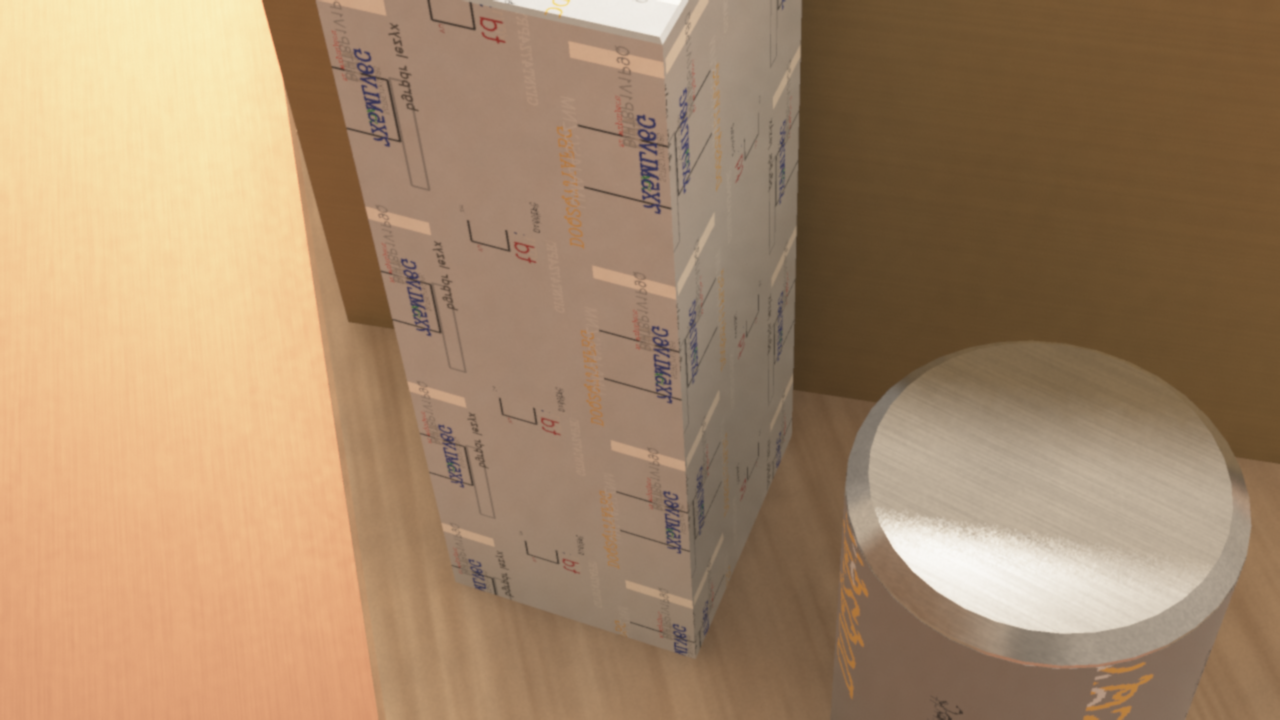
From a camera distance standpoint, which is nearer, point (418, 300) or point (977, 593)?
point (977, 593)

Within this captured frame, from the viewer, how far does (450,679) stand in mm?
432

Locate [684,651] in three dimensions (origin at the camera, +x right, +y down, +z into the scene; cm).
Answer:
(1.1, 7.1, 43.1)

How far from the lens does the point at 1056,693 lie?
31.4cm

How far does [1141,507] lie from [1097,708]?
3.7 centimetres

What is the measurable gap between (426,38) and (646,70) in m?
0.041

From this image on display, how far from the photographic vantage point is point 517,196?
327mm

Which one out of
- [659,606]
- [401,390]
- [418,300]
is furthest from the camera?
[401,390]

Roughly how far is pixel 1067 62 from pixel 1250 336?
0.310 feet

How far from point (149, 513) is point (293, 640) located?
0.153 m

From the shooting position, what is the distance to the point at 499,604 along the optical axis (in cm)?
44.6

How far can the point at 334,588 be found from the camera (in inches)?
45.95

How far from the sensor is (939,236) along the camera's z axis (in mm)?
427

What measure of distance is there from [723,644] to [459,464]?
0.270ft

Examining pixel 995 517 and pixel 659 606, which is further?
pixel 659 606

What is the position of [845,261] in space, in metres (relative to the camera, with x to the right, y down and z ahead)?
(0.051, -0.024, 0.441)

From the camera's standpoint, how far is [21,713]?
1.119 m

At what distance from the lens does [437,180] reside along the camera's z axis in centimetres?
33.2

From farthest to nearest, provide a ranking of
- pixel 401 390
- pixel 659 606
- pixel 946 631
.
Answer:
pixel 401 390 > pixel 659 606 > pixel 946 631

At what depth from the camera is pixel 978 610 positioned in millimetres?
310

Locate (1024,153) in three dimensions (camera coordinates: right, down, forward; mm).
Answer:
(87, -47, 401)

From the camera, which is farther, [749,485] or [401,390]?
[401,390]

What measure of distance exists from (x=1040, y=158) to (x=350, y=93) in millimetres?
163
